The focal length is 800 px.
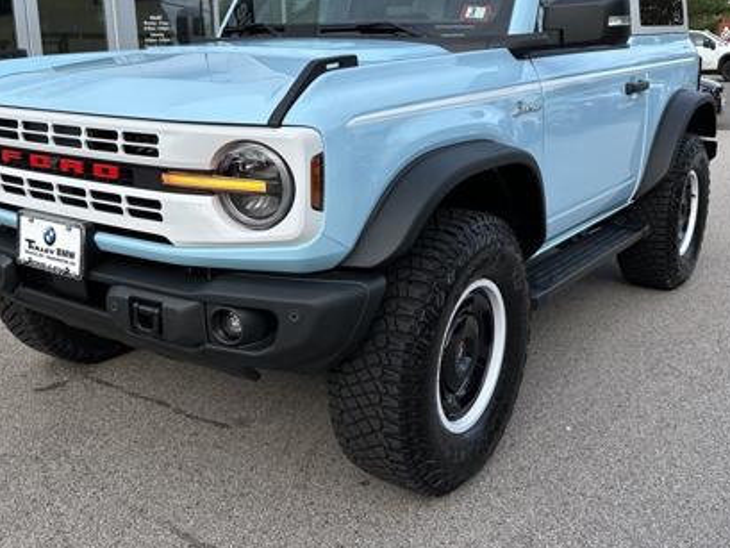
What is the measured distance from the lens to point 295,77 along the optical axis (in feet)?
6.88

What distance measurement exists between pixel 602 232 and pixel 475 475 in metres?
1.87

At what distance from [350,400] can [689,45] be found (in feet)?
11.8

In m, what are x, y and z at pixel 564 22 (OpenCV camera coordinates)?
(0.67, -0.85, 2.73)

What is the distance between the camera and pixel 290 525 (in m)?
2.48

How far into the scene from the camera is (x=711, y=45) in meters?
25.8

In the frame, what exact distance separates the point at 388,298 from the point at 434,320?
0.15 meters

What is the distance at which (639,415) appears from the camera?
3.25m

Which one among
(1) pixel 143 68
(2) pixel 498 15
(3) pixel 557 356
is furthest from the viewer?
(3) pixel 557 356

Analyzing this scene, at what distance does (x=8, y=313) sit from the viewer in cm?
320

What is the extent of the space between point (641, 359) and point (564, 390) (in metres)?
0.55

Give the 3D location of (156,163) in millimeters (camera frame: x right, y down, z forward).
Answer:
(-553, -293, 2072)

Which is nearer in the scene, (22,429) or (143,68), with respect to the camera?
(143,68)

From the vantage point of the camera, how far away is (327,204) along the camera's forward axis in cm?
200

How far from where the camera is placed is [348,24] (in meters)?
3.22

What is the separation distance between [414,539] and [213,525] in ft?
2.00

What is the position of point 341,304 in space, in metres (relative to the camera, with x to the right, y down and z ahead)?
(-0.06, 0.08, 2.02)

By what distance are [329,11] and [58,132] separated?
1.53m

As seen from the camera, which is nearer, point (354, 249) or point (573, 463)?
point (354, 249)

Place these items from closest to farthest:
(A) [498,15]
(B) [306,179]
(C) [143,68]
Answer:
1. (B) [306,179]
2. (C) [143,68]
3. (A) [498,15]

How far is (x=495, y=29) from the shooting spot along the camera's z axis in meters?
2.96

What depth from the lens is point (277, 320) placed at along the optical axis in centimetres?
202

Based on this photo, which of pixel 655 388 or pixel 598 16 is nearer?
pixel 598 16
